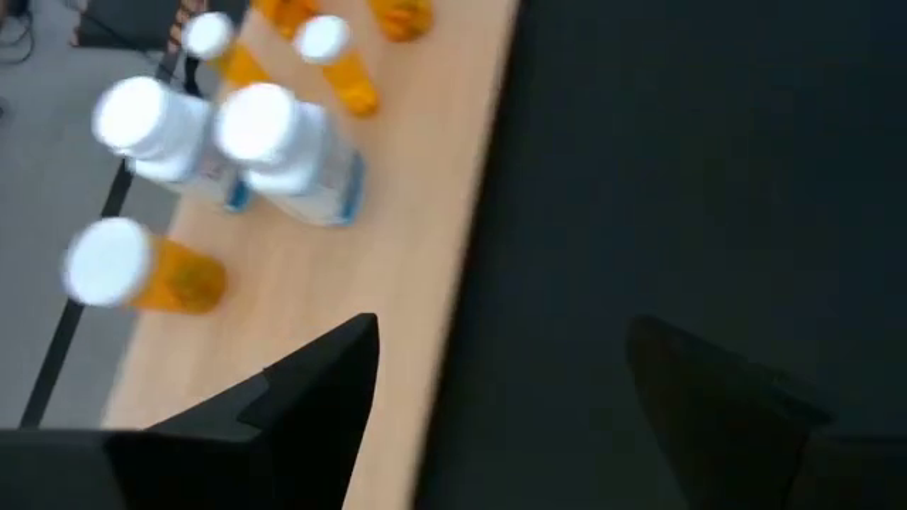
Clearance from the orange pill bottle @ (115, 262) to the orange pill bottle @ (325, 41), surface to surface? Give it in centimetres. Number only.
11.8
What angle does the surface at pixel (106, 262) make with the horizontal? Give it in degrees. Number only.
4
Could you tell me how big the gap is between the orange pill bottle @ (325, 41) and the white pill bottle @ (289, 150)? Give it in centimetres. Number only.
2.9
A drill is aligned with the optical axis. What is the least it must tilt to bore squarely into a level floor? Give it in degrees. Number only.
18
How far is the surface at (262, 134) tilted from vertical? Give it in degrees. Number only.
83
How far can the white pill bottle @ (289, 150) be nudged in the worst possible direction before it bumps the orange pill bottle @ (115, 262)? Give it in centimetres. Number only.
5.5
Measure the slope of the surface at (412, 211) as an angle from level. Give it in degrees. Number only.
0
